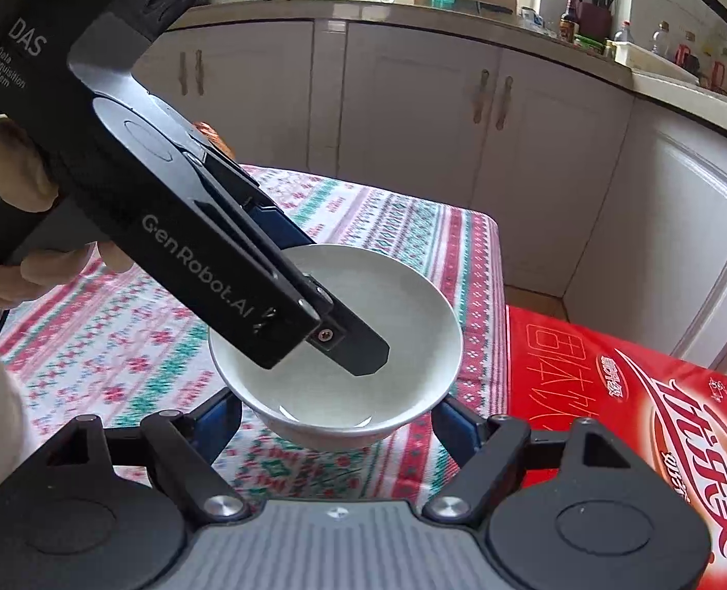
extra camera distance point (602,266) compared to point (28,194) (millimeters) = 807
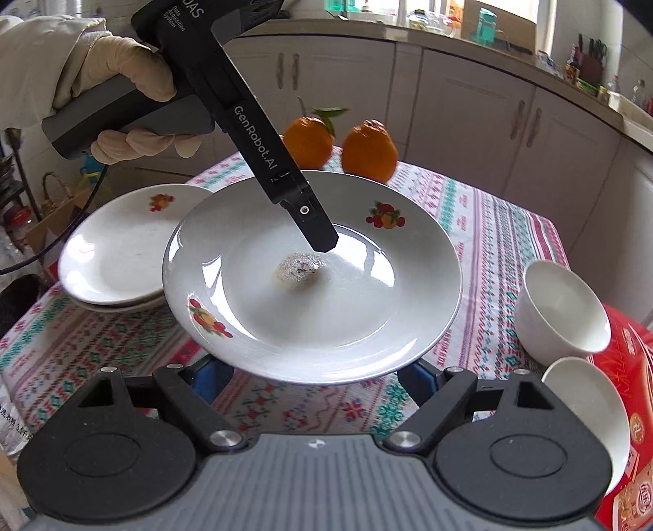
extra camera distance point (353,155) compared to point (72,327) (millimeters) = 169
